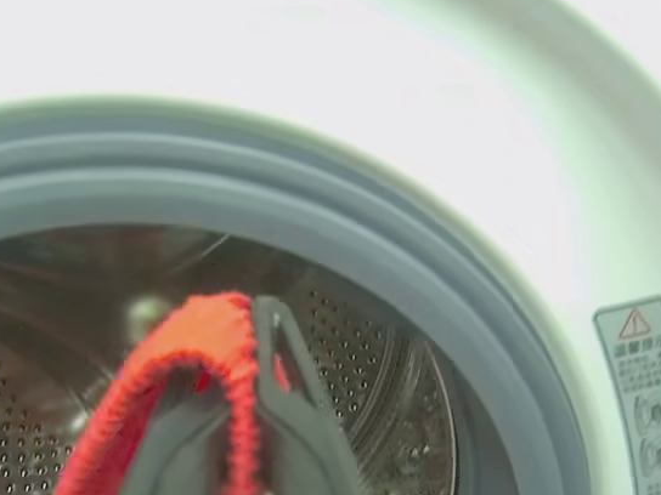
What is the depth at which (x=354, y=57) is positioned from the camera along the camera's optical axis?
16.1 cm

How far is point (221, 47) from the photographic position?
6.00 inches

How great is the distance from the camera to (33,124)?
0.144 m

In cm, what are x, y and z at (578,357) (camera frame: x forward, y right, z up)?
(19.8, 7.6, -3.4)

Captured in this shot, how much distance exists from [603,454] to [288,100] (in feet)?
0.504

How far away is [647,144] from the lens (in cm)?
18.3

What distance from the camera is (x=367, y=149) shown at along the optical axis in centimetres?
16.8

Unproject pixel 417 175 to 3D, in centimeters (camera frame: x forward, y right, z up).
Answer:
(17.3, 2.4, 2.0)

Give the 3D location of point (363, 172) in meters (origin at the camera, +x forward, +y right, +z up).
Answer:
(0.170, 0.009, 0.021)

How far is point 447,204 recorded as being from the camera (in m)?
0.177

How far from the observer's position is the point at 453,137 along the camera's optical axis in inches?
6.75

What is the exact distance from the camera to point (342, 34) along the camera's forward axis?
0.159 meters

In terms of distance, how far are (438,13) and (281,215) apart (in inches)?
2.70

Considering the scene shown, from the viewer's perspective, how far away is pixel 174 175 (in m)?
0.154
